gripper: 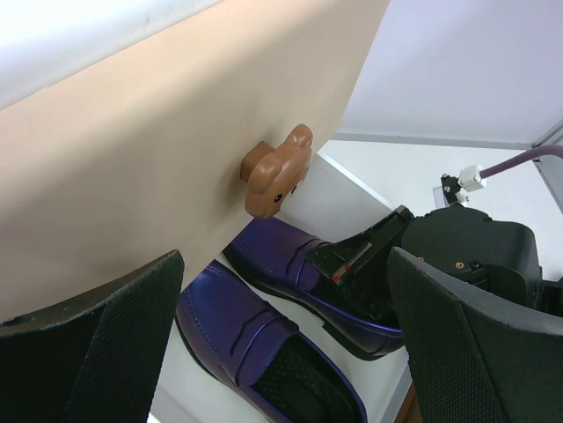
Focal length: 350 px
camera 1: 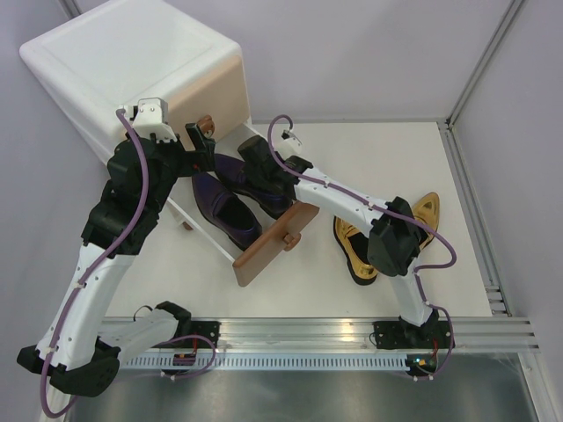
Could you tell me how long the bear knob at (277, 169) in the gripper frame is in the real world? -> 61 millimeters
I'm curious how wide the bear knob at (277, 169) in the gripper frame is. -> 34 millimeters
